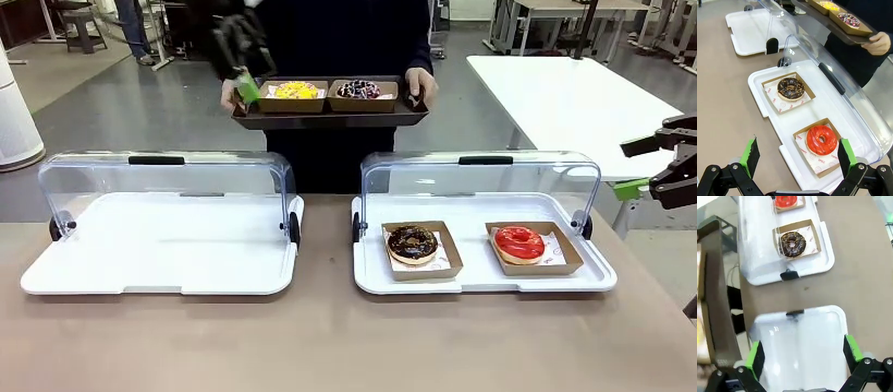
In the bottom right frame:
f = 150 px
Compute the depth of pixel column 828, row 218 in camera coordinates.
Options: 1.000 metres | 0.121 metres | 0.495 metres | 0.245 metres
0.495 metres

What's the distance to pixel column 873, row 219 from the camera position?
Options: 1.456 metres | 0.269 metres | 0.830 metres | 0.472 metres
0.472 metres

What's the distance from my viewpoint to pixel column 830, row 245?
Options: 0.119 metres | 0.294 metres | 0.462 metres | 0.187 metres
0.462 metres

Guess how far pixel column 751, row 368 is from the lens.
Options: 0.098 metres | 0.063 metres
0.098 metres

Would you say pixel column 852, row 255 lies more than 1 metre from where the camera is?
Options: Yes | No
No

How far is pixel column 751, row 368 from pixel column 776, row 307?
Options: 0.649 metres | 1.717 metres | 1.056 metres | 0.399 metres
0.399 metres

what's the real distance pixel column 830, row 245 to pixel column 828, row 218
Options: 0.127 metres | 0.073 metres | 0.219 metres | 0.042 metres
0.127 metres

